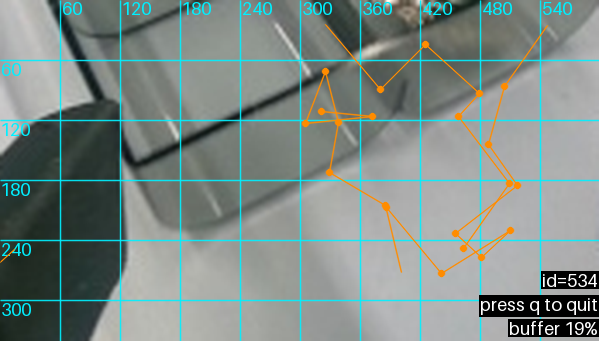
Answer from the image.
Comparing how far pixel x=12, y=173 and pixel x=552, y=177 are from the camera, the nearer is pixel x=12, y=173.
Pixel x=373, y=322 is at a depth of seventeen centimetres.
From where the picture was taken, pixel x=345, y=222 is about eighteen centimetres away.
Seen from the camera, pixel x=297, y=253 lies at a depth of seventeen centimetres.
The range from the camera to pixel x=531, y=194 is eighteen centimetres.
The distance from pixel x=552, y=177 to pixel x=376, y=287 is five centimetres.
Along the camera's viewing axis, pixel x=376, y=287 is seventeen centimetres out.
